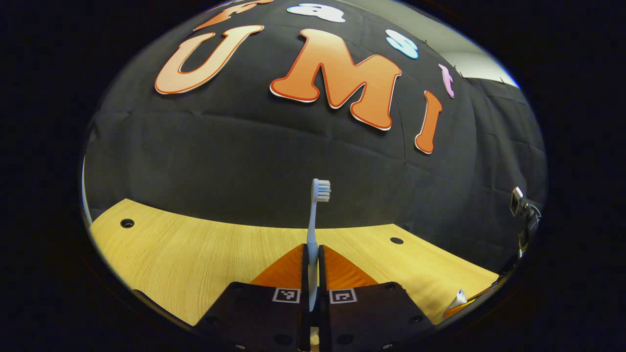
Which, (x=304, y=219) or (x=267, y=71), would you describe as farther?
(x=304, y=219)

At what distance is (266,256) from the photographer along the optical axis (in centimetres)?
31.4

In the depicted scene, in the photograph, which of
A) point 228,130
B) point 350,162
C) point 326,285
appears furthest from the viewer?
point 350,162

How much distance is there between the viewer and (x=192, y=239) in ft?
0.883

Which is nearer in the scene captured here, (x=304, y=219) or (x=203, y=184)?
(x=203, y=184)

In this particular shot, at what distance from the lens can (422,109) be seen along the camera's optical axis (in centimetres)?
45.5

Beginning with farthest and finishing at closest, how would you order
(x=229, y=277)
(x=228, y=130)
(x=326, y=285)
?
1. (x=228, y=130)
2. (x=229, y=277)
3. (x=326, y=285)

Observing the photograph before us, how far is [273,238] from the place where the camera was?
400 millimetres

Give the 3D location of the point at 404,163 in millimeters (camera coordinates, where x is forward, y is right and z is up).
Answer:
(512, 346, 61)

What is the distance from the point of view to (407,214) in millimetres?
641

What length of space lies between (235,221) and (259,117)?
334 millimetres

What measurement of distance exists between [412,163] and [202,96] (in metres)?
0.737

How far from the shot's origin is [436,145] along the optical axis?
555mm

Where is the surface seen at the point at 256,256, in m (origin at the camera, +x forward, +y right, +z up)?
(0.305, -0.134, -0.211)

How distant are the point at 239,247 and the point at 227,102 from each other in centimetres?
40.0

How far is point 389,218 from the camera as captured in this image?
605 millimetres

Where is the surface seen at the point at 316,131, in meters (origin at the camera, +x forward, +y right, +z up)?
(0.376, 0.010, 0.133)

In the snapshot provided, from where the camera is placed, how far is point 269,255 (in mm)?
322

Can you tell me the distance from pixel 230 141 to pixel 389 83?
1.676 ft

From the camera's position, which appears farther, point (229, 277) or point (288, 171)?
point (288, 171)

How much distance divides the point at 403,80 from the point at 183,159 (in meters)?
0.761

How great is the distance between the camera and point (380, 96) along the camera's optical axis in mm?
377

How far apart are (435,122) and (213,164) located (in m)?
0.868
